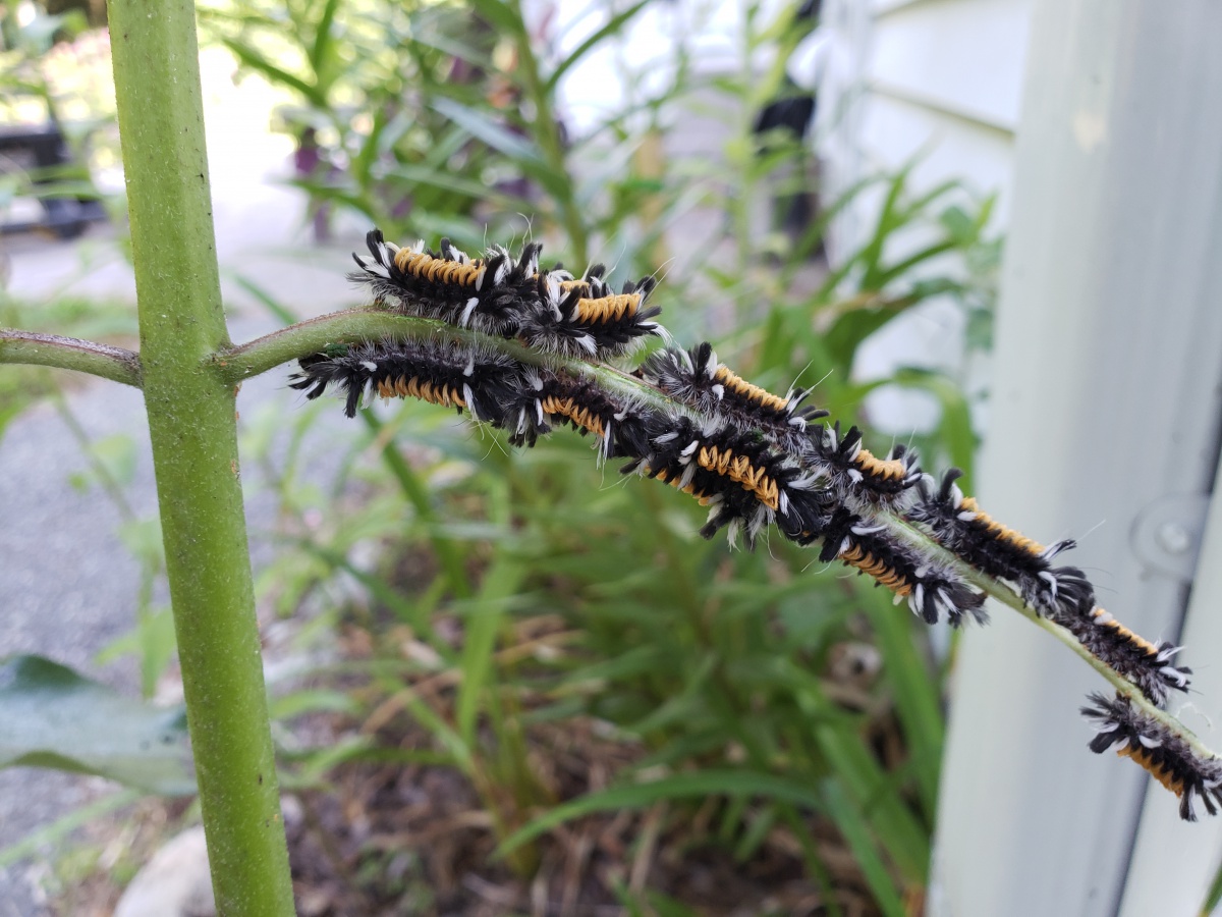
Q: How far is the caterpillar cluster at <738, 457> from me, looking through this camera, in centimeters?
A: ~13.0 cm
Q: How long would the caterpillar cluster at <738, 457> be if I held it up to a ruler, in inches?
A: ~4.7 in
